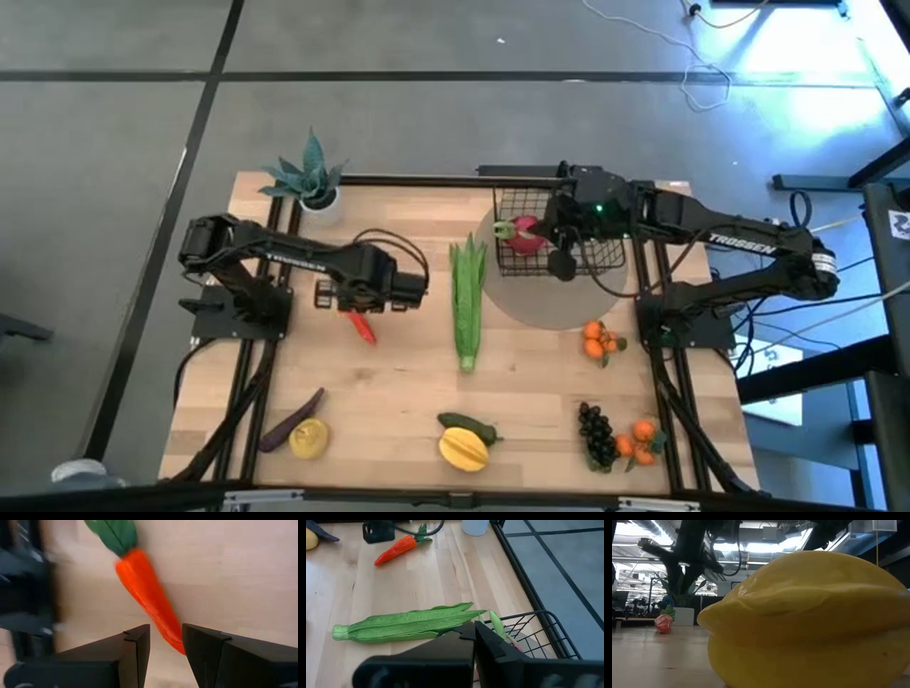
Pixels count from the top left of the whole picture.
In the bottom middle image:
<question>Find the depth of the corn near (x=406, y=627). (in metres) Tell me briefly.</question>
<answer>About 0.322 meters from the camera.</answer>
<question>Determine the physical width of the corn near (x=406, y=627). (in metres) Answer in a sentence.</question>
<answer>It's about 0.064 meters across.</answer>
<question>Compute the real length of the corn near (x=406, y=627). (in metres) Answer in a sentence.</question>
<answer>My estimate is 0.311 meters.</answer>
